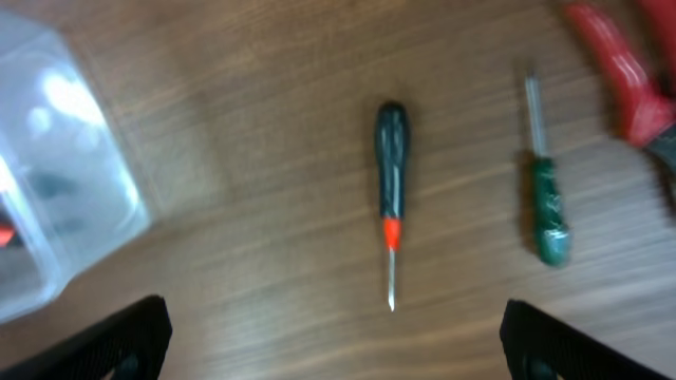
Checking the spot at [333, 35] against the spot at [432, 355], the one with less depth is the spot at [333, 35].
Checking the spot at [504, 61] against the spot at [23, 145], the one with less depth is the spot at [504, 61].
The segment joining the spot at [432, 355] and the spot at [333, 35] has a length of 0.247 m.
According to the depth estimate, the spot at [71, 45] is 0.249 m from the camera.
